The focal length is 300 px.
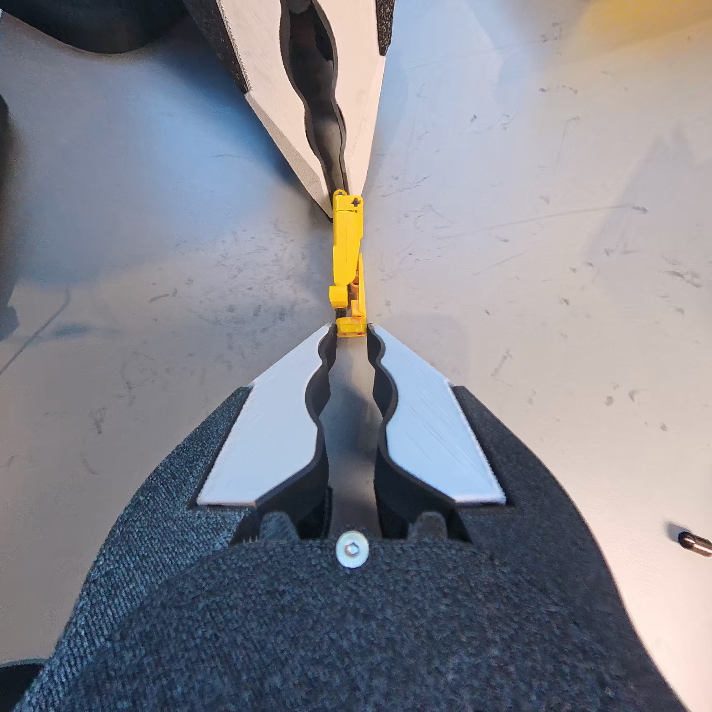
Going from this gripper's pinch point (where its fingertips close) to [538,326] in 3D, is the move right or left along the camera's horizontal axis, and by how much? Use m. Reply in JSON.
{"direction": "right", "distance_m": 0.097}

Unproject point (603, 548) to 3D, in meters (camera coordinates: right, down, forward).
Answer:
(0.112, 0.087, 0.135)

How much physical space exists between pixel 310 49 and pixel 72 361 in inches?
9.55

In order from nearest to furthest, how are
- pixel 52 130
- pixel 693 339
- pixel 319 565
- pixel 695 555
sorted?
pixel 319 565, pixel 695 555, pixel 693 339, pixel 52 130

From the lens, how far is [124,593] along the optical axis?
49mm

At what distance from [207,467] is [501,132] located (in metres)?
0.24

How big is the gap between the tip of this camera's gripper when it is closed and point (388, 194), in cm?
8.7

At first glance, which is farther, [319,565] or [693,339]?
[693,339]

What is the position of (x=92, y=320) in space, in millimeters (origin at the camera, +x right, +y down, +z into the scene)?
(-142, -19, 161)

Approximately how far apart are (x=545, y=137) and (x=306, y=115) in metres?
0.15

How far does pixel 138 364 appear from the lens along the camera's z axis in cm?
15.5

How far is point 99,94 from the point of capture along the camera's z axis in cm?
19.3

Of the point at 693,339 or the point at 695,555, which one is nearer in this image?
the point at 695,555

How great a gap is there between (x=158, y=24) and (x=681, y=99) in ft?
1.12

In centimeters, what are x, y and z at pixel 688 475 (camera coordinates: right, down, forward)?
(15.7, 5.7, 14.1)

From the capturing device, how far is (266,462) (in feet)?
0.23

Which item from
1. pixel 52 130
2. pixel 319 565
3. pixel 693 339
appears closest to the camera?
pixel 319 565

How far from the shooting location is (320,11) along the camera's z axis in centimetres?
12.2

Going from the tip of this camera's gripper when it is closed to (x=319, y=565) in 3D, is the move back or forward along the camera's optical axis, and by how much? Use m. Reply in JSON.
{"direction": "back", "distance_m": 0.103}

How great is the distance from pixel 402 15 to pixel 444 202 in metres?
0.15

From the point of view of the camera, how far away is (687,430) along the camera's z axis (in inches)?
5.75

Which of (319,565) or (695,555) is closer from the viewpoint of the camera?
(319,565)

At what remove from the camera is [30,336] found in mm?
159

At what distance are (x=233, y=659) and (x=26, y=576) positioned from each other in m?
0.17

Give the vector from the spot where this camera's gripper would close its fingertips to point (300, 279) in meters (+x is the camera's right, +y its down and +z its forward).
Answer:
(-0.031, -0.028, 0.013)

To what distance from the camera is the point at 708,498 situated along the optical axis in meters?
0.14

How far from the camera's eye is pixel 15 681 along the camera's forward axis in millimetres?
120
